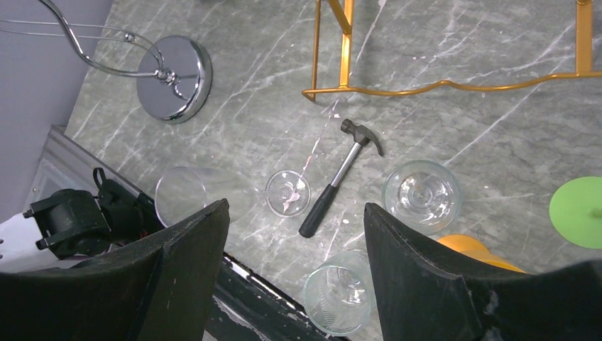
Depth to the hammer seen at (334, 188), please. Roughly 16.0 inches
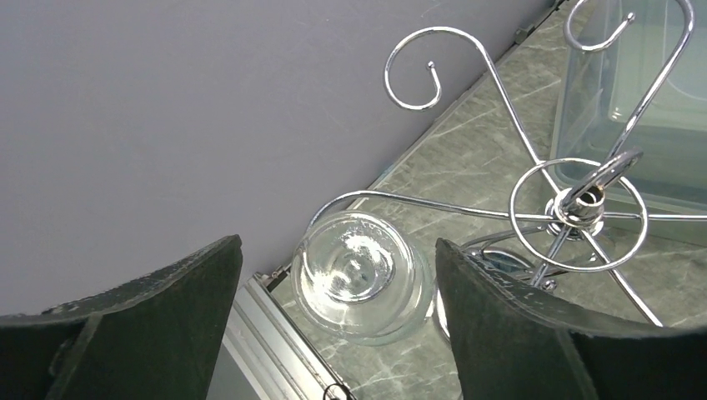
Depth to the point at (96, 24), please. Roughly 8.3 inches
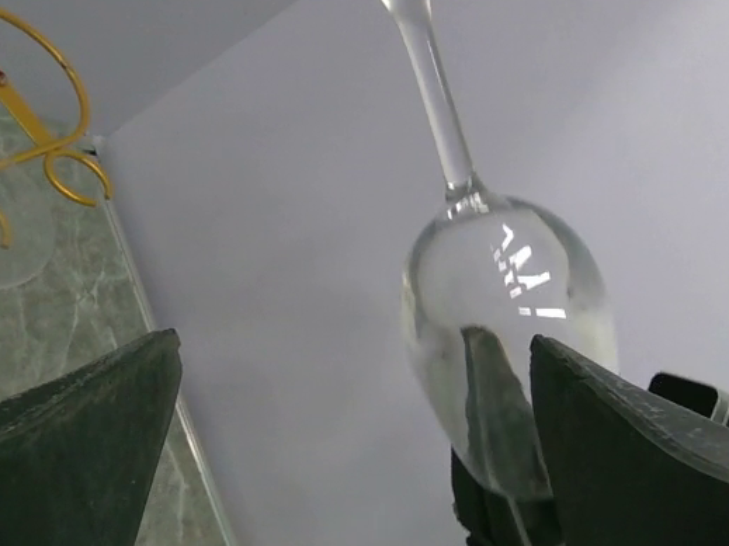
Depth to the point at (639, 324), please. Roughly 24.5 inches
